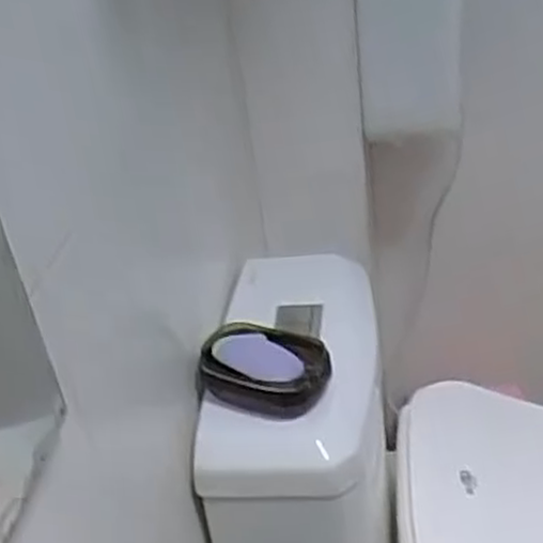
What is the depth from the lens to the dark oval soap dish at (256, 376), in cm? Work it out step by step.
Edges: (200, 351), (329, 380)
Physical size across the line of sight ≈ 11.8 cm
Size in pixels = √((329 − 200)² + (380 − 351)²) = 132 px
Focal length ≈ 850 px
Distance = focal length × physical size / size in pixels = 850 × 11.8 / 132 = 76.0 cm
